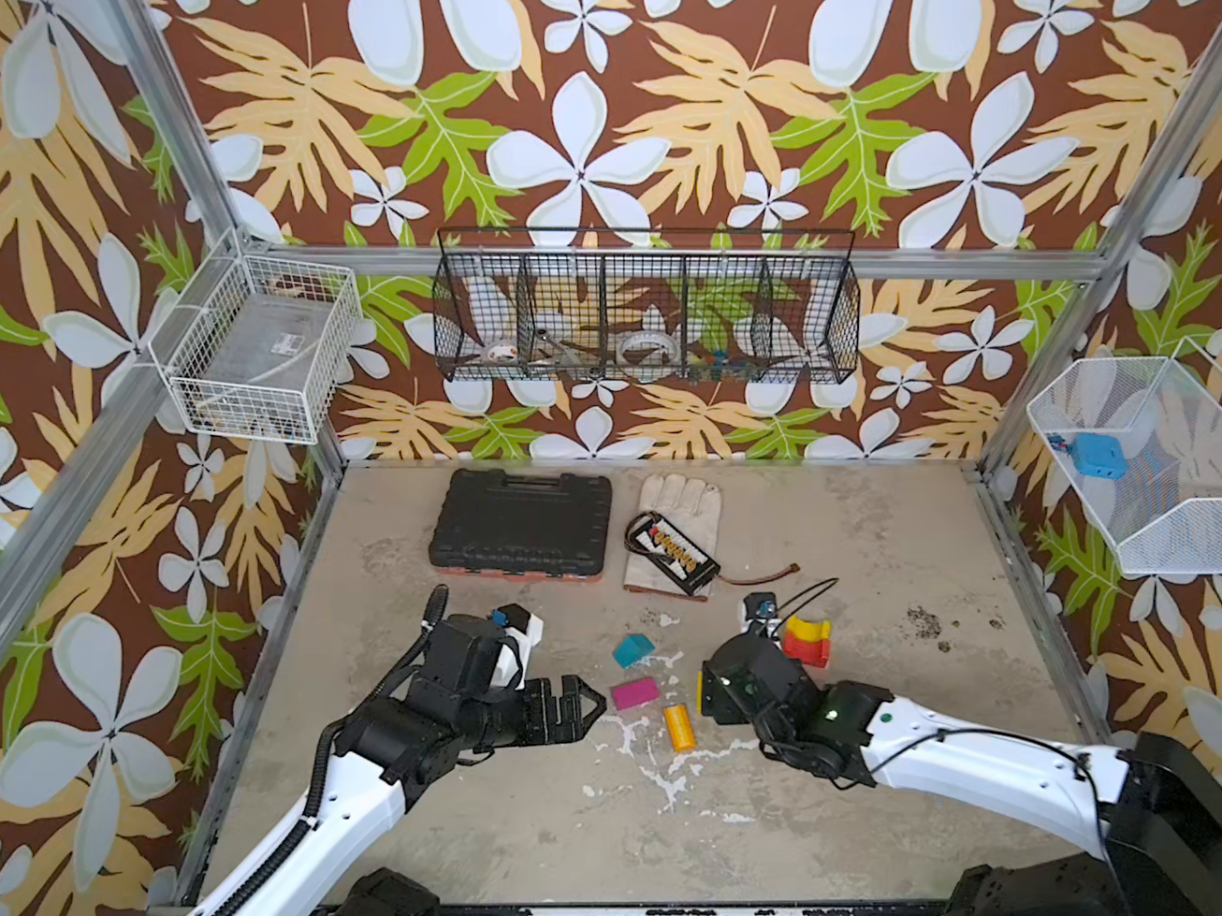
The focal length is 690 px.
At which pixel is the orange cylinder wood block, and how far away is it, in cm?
(683, 734), 90.2 cm
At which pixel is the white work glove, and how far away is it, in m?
(691, 506), 1.151 m
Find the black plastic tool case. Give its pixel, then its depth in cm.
(487, 522), 109.4 cm
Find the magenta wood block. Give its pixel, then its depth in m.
(628, 695), 0.958 m
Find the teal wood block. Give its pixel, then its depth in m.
(628, 652), 0.977 m
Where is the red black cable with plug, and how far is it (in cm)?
(794, 567), 108.3 cm
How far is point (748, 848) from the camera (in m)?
0.831
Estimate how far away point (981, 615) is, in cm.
103.7
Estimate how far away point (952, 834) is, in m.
0.838
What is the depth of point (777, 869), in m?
0.816
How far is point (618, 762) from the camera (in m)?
0.893
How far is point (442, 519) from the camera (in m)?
1.088
